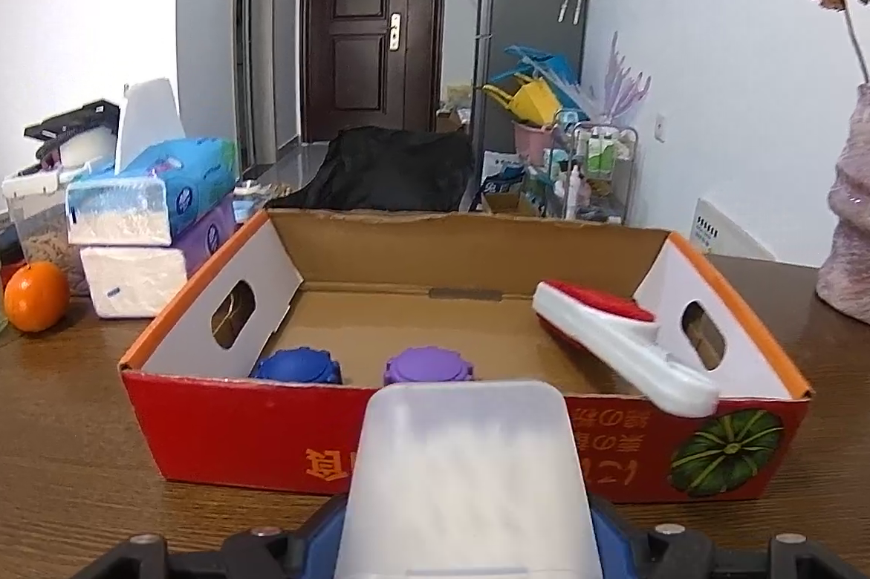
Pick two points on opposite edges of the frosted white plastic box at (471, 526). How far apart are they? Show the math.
True size ≈ 4.9 cm
Edge pixels: (344, 526), (592, 527)
Apparent size = sqrt((592 - 344)^2 + (527 - 526)^2) = 248 px
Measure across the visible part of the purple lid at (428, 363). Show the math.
True size ≈ 4.9 cm
Edge pixels: (387, 365), (469, 363)
Apparent size = sqrt((469 - 387)^2 + (365 - 363)^2) = 82 px
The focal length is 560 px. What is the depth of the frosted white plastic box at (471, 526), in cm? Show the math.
Distance from the camera = focal length * true size / apparent size = 560 * 4.9 / 248 = 11.1 cm
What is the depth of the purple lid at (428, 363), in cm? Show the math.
Distance from the camera = focal length * true size / apparent size = 560 * 4.9 / 82 = 33.5 cm
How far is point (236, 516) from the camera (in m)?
0.25
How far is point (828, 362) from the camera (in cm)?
40.4
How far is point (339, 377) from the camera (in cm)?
32.7
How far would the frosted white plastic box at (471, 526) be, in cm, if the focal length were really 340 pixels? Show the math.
Distance from the camera = focal length * true size / apparent size = 340 * 4.9 / 248 = 6.7 cm
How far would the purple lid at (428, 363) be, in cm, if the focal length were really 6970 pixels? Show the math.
Distance from the camera = focal length * true size / apparent size = 6970 * 4.9 / 82 = 416.5 cm
